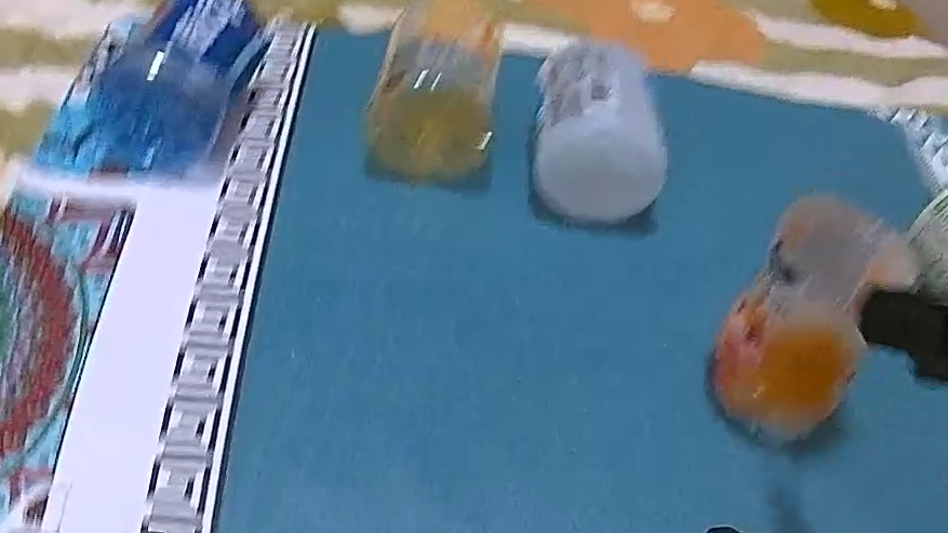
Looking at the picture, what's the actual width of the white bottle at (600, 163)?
2.2 inches or so.
